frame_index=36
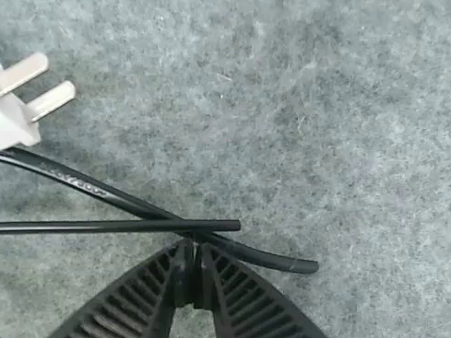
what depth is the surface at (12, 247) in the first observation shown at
Around 12.8cm
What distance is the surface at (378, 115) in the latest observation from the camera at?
Around 14.9cm
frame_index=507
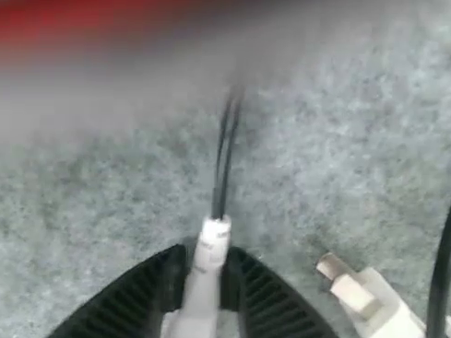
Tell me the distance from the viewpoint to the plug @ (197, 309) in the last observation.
Around 11.8cm
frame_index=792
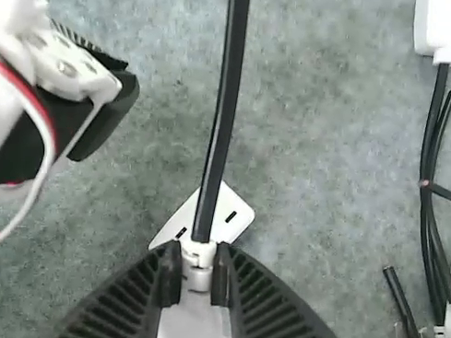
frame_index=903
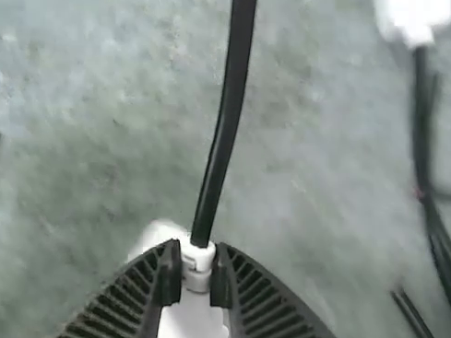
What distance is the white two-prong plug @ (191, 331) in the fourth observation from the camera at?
Around 13.1cm
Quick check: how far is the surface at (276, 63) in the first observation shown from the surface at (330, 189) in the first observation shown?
Around 4.8cm
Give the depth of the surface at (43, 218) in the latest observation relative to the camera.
Around 18.8cm
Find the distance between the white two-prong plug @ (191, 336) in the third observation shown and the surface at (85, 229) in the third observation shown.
Around 11.0cm
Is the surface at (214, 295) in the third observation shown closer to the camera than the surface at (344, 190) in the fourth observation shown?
Yes
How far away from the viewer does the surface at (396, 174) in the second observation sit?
Around 11.7cm
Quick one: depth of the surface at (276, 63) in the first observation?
Around 14.6cm
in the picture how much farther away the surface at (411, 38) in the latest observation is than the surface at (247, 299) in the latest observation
Around 9.3cm
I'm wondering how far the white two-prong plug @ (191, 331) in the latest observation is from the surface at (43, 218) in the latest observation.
Around 9.6cm
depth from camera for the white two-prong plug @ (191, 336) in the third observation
Around 12.7cm
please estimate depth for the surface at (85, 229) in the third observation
Around 21.5cm
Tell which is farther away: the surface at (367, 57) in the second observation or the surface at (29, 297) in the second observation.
The surface at (29, 297) in the second observation
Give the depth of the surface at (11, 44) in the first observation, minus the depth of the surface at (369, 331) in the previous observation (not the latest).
-7.5cm
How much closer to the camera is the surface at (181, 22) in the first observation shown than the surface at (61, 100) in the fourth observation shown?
6.2cm
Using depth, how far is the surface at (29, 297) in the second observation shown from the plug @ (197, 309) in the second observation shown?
Around 5.4cm
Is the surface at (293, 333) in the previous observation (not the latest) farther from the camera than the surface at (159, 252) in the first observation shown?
No
